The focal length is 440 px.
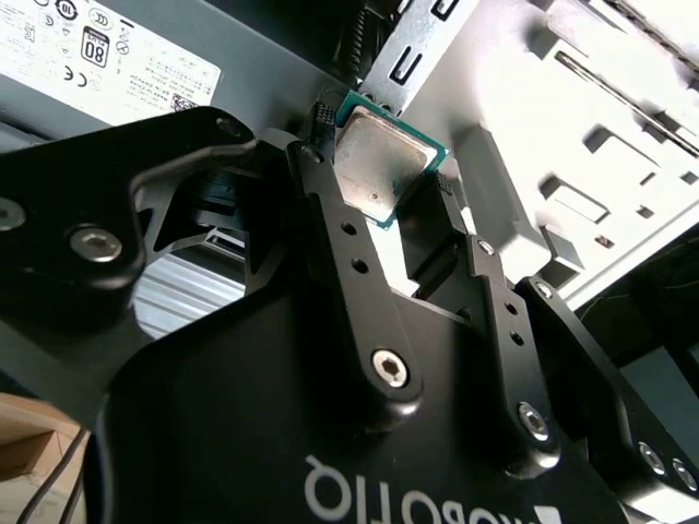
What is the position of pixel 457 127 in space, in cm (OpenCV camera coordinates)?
(8.2, -9.9, 32.1)

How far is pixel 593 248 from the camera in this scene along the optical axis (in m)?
0.40

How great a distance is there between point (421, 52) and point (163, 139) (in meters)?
0.08

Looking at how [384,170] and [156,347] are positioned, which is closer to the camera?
[156,347]

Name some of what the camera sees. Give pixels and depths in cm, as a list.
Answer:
- cpu (377, 164): 14.7 cm

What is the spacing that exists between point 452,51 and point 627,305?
1.57 m

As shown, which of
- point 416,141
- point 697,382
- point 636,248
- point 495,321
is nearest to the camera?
point 495,321

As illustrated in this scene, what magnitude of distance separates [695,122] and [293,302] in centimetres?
36.1

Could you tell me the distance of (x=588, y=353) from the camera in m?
0.11

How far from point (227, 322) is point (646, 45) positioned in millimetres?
330

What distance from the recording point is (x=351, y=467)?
6.2 centimetres

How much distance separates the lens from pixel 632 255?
39.9cm

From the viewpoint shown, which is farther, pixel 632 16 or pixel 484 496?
pixel 632 16

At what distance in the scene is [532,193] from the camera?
35.4 cm

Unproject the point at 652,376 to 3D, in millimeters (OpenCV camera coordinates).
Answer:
(1170, 442, 1637)

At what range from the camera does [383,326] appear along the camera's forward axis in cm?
7.6

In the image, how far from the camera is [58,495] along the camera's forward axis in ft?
3.02

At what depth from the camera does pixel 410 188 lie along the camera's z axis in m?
0.15
